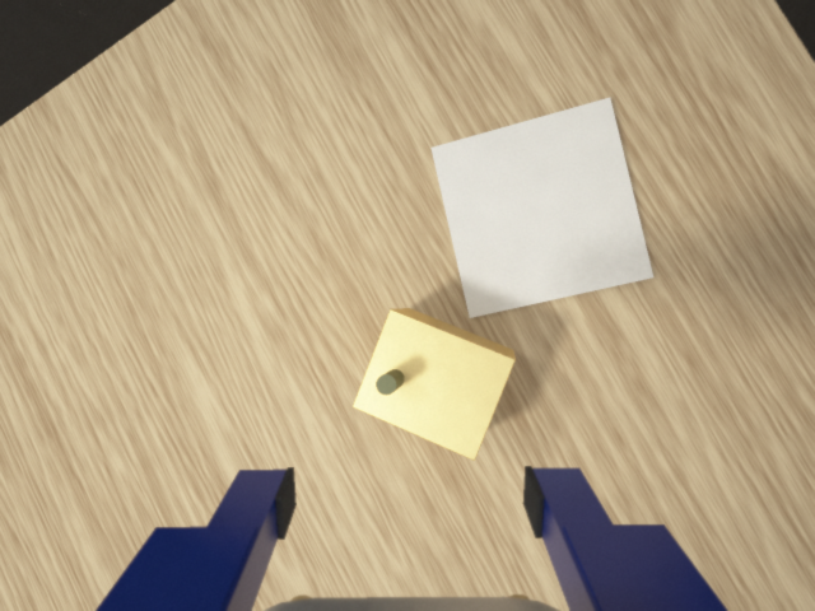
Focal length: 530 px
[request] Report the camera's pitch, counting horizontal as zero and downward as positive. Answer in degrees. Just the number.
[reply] 80
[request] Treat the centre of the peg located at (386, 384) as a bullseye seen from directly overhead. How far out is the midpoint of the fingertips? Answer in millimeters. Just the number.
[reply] 32
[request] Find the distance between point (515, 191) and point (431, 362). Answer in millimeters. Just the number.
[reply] 122
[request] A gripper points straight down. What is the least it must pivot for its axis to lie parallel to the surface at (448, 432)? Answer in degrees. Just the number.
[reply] 90
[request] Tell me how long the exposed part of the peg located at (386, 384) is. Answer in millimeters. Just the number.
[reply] 22
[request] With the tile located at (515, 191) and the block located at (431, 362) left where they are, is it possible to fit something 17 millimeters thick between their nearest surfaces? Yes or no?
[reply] no
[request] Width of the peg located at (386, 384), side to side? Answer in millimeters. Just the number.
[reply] 10
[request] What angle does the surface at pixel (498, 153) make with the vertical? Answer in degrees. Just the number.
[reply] 90
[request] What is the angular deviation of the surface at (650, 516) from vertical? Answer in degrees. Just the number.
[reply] 90
